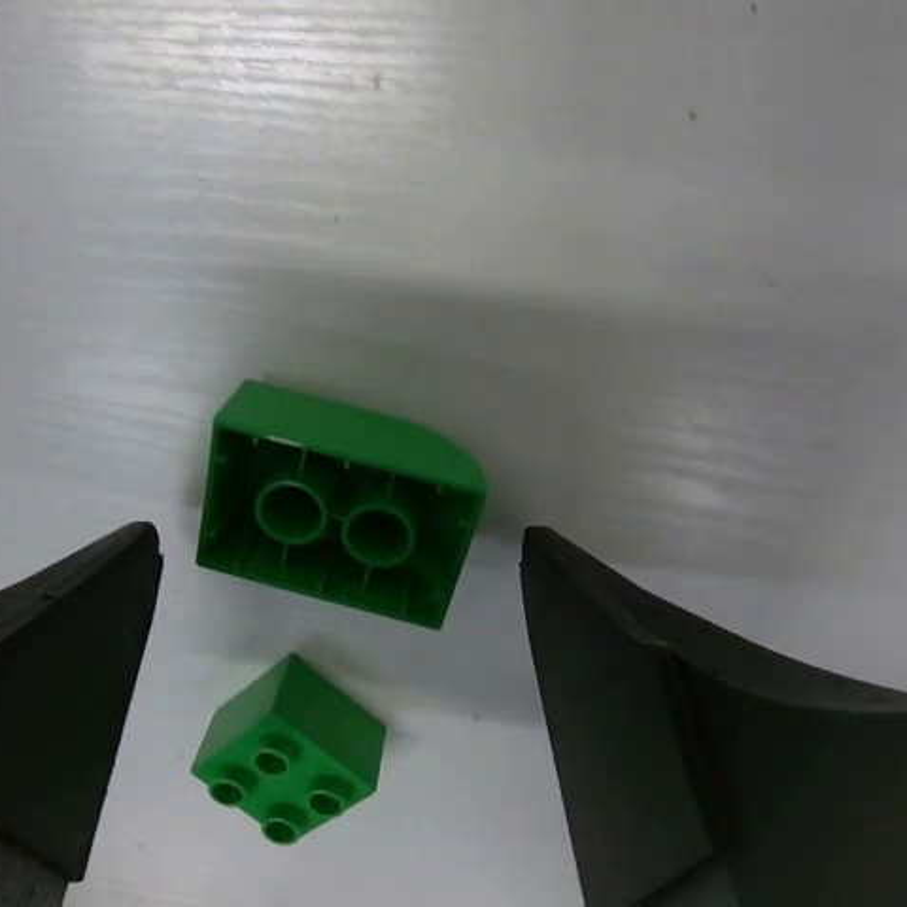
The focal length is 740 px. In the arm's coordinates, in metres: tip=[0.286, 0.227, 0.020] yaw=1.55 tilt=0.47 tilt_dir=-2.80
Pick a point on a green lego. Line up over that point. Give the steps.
Green lego: pixel (339, 501)
Going straight down, the gripper lands at: (337, 543)
Error right in the image ≈ 0.003 m
Error up in the image ≈ 0.016 m
Image right, in the arm's axes = (cos(yaw), sin(yaw)) = (cos(1.55), sin(1.55)) = (0.021, 1.000)
Image up, in the arm's axes = (-sin(yaw), cos(yaw)) = (-1.000, 0.021)
Move = error right · image right + error up · image up = 0.003 · (0.021, 1.000) + 0.016 · (-1.000, 0.021) = (-0.016, 0.003) m
Goal = tip + move = (0.286, 0.227) + (-0.016, 0.003) = (0.270, 0.230) m
Length of the move = √((-0.016)² + 0.003²) = 0.016 m
Lined up before moving (within 0.02 m)? 0.016 < 0.02, so yes
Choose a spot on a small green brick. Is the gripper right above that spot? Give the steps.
Small green brick: pixel (293, 751)
Going straight down, the gripper lands at: (337, 543)
Error right in the image ≈ -0.008 m
Error up in the image ≈ -0.047 m
Image right, in the arm's axes = (cos(yaw), sin(yaw)) = (cos(1.55), sin(1.55)) = (0.021, 1.000)
Image up, in the arm's axes = (-sin(yaw), cos(yaw)) = (-1.000, 0.021)
Move = error right · image right + error up · image up = -0.008 · (0.021, 1.000) + (-0.047) · (-1.000, 0.021) = (0.047, -0.009) m
Goal = tip + move = (0.286, 0.227) + (0.047, -0.009) = (0.333, 0.218) m
Length of the move = √(0.047² + (-0.009)²) = 0.048 m
Lined up (within 0.02 m)? 0.048 ≥ 0.02, so no
